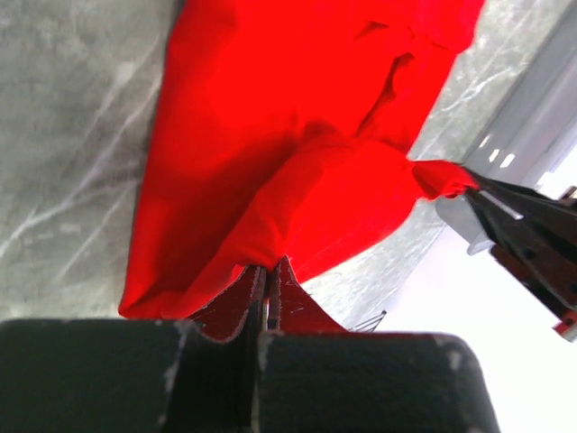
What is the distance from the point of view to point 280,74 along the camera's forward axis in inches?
6.70

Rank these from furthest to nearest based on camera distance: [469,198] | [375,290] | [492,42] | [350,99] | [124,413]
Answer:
1. [375,290]
2. [492,42]
3. [469,198]
4. [350,99]
5. [124,413]

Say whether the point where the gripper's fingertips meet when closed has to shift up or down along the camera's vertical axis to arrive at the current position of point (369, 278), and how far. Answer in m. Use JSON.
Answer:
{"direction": "down", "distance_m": 0.077}

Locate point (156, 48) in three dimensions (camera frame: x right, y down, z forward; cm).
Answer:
(-5.1, -6.7, 13.7)

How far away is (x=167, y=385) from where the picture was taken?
32 mm

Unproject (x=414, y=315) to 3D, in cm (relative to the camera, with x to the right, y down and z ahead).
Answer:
(29.8, 22.6, 82.3)

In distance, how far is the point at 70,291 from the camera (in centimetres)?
17.8

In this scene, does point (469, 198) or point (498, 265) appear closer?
point (469, 198)

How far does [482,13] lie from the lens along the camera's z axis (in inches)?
11.92

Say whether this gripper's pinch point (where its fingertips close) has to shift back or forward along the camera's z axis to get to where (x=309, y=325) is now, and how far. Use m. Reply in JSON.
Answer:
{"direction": "back", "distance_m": 0.072}

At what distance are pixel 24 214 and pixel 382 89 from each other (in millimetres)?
219

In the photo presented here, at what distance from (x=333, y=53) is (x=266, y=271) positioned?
0.128m

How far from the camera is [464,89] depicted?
37.5 centimetres

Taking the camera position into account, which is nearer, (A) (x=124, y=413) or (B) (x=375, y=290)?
(A) (x=124, y=413)

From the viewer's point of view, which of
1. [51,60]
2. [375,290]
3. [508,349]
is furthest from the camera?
[508,349]

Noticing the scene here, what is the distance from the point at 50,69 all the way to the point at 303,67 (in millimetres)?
110

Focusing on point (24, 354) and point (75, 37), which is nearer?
point (24, 354)

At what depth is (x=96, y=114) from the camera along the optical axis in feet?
0.446

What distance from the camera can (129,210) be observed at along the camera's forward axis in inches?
6.83

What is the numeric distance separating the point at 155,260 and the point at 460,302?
74.8 centimetres

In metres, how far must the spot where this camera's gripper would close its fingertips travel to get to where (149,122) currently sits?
0.081

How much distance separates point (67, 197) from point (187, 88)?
2.69 inches

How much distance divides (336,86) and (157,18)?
0.109m

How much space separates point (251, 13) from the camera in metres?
0.137

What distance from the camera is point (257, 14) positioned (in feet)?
0.456

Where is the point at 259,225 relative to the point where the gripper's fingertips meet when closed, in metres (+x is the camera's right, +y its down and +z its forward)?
(-0.006, -0.015, 0.003)

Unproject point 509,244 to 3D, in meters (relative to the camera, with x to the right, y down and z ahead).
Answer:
(0.169, 0.020, 0.265)
